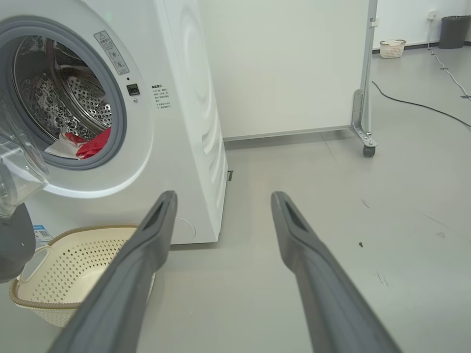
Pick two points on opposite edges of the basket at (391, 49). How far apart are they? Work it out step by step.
Physical size: about 21.6 cm
Opposite edges: (379, 49), (404, 49)
Size in the image = 404 - 379 = 25 px
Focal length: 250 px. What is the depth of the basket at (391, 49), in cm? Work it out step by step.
Distance from the camera = focal length * physical size / size in the image = 250 * 21.6 / 25 = 216.0 cm
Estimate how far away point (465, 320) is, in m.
0.453
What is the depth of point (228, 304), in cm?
58.1
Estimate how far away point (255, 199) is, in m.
0.899
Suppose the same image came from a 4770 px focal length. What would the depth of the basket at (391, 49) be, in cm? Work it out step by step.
Distance from the camera = focal length * physical size / size in the image = 4770 * 21.6 / 25 = 4121.3 cm
